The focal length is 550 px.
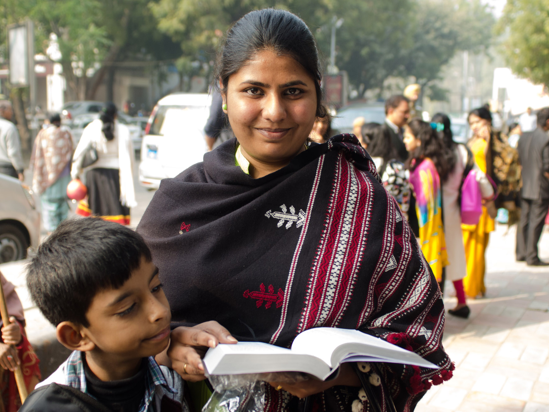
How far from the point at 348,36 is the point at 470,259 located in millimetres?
26227

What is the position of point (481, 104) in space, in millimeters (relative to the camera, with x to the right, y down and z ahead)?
(11902, -5869, 31285)

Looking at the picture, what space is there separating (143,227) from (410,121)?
3.42 meters

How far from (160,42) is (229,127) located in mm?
25121

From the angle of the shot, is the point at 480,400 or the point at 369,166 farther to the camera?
the point at 480,400

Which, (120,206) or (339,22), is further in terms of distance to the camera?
(339,22)

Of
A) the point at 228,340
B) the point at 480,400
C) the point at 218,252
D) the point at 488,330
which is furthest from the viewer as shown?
the point at 488,330

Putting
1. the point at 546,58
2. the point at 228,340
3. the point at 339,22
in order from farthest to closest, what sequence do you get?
the point at 339,22 → the point at 546,58 → the point at 228,340

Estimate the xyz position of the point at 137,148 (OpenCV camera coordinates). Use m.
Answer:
(-4.83, -2.02, 19.28)

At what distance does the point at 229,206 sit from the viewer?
1436mm

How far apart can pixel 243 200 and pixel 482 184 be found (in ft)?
12.5

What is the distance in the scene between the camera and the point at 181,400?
1.39 meters

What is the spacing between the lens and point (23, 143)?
757 inches

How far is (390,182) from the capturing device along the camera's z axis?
3.96 meters

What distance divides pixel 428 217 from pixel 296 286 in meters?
3.09

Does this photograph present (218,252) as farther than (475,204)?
No

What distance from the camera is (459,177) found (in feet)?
15.3

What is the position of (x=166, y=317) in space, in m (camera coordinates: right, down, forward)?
(-0.25, 0.26, 1.25)

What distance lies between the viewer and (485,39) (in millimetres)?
43244

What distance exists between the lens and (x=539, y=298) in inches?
211

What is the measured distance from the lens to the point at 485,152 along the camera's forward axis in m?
5.42

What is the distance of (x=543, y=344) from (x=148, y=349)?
388cm

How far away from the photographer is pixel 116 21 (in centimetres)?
2277
